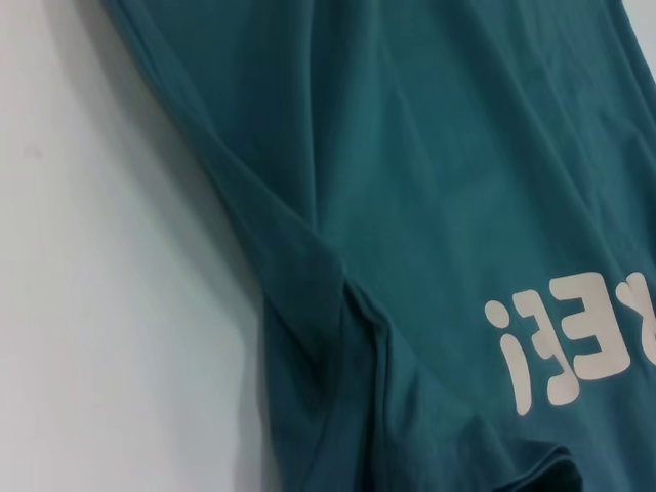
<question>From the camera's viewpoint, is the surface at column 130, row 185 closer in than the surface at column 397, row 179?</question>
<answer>yes</answer>
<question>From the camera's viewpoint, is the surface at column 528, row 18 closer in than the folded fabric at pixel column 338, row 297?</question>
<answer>no</answer>
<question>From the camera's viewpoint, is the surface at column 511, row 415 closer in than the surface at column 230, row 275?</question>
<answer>no</answer>
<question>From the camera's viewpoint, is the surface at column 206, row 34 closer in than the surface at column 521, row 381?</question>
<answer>yes</answer>
